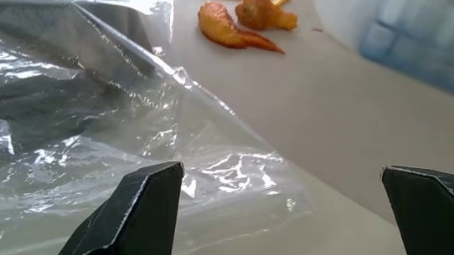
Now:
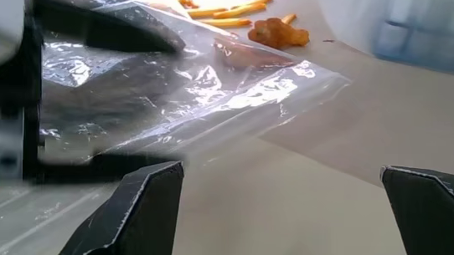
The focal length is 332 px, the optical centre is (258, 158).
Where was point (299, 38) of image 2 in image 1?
[287, 21]
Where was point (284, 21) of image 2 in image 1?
[275, 1]
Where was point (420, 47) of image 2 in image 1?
[404, 53]
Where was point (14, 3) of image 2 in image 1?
out of view
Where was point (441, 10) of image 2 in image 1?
[430, 19]
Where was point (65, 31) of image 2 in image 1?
moved
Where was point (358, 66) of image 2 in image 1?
[340, 61]
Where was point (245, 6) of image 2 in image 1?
out of view
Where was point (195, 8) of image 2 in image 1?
out of view
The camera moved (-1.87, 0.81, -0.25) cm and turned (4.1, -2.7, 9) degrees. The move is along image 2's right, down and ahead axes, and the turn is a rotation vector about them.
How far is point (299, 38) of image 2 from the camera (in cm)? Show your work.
In image 1: (287, 21)
Lens distortion: small
Without the rotation = (287, 21) rotated by (-4.1, 2.7, -9) degrees = (282, 44)
Parallax in x = 282 - 299 = -17 px
Pixels from centre = 282 - 258 = 24 px
Depth = (focal length · move right - pixels from centre · move ahead) / parallax = (332 · (-1.87) - 24 · (-0.25)) / (-17) = (-620.84 - (-6)) / (-17) = -614.84 / (-17) = 36.2 cm
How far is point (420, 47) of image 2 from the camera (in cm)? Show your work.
In image 1: (404, 53)
Lens distortion: small
Without the rotation = (404, 53) rotated by (-4.1, 2.7, -9) degrees = (403, 54)
Parallax in x = 403 - 420 = -17 px
Pixels from centre = 403 - 258 = 145 px
Depth = (focal length · move right - pixels from centre · move ahead) / parallax = (332 · (-1.87) - 145 · (-0.25)) / (-17) = (-620.84 - (-36.25)) / (-17) = -584.59 / (-17) = 34.4 cm
